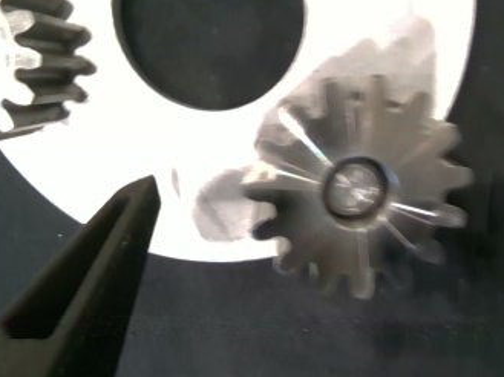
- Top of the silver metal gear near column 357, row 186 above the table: 4 cm.
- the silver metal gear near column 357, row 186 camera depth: 11 cm.
